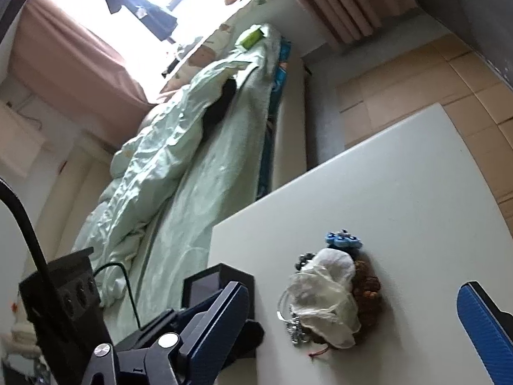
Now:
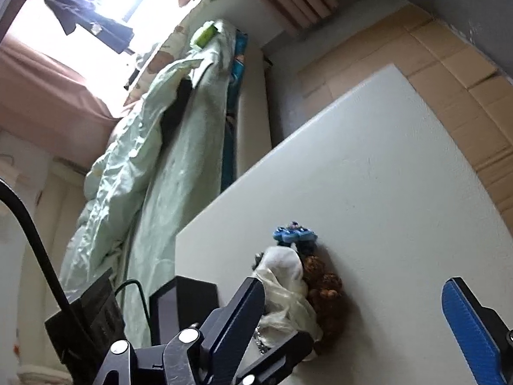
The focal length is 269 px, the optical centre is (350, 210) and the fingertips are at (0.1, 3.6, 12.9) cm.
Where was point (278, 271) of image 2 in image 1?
[332, 269]
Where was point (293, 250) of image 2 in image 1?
[346, 253]
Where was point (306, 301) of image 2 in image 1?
[352, 297]
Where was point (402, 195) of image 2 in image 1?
[438, 217]
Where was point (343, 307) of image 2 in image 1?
[378, 306]
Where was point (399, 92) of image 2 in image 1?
[441, 127]
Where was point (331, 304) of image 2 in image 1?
[369, 303]
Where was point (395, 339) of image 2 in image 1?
[420, 338]
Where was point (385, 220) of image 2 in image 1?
[421, 237]
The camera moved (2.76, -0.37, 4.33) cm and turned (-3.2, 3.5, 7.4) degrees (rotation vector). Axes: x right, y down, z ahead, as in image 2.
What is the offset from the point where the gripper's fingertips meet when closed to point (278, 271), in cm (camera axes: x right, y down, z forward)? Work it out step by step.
Match in image 1: (332, 269)
Lens distortion: small
Corrected for the turn = (332, 269) rotated by (3.2, -3.5, -7.4) degrees = (322, 257)
Parallax in x = 322 - 278 = 44 px
Pixels from centre = 322 - 350 = -28 px
Depth = (focal length * move right - pixels from centre * move ahead) / parallax = (269 * 2.76 - (-28) * 4.33) / 44 = (742.44 - (-121.24)) / 44 = 863.68 / 44 = 19.6 cm
Right of the camera ~ -5.5 cm
Down from the camera ~ 4.6 cm
From the fingertips = (right, down, depth) - fingertips = (-5.5, 4.6, 19.6) - (0.1, 3.6, 12.9) = (-5.6, 1.0, 6.7) cm
If I closed now, would that point be between the fingertips? no
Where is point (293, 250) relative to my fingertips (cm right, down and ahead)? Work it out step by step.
Match in image 1: (346, 253)
Lens distortion: small
Corrected for the turn = (346, 253) rotated by (3.2, -3.5, -7.4) degrees = (334, 239)
Parallax in x = 334 - 293 = 41 px
Pixels from centre = 334 - 350 = -16 px
Depth = (focal length * move right - pixels from centre * move ahead) / parallax = (269 * 2.76 - (-16) * 4.33) / 41 = (742.44 - (-69.28)) / 41 = 811.72 / 41 = 19.8 cm
Right of the camera = (x - centre x) * depth / focal length = (293 - 350) * 19.8 / 269 = -4.2 cm
Down from the camera = (y - centre y) * depth / focal length = (250 - 210) * 19.8 / 269 = 2.9 cm
From the fingertips = (right, down, depth) - fingertips = (-4.2, 2.9, 19.8) - (0.1, 3.6, 12.9) = (-4.3, -0.7, 6.9) cm
If I closed now, would that point be between the fingertips? no
